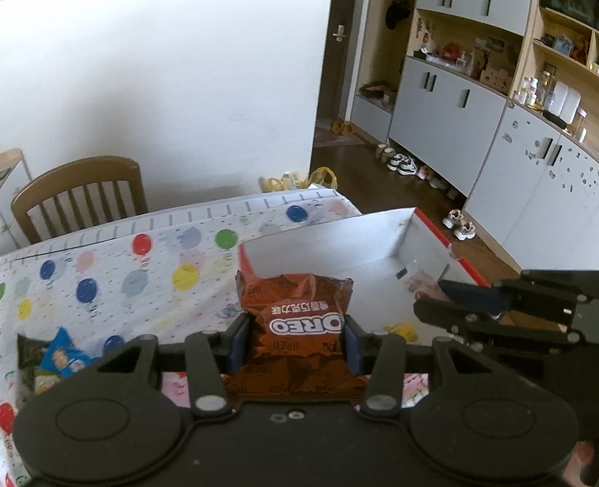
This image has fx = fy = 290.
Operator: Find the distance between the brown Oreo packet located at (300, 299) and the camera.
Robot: Roughly 0.148 meters
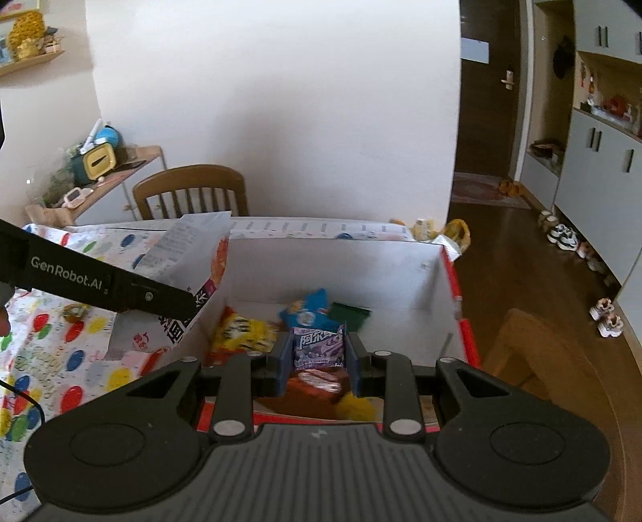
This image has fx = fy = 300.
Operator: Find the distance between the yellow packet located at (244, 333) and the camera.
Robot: Roughly 0.292 meters
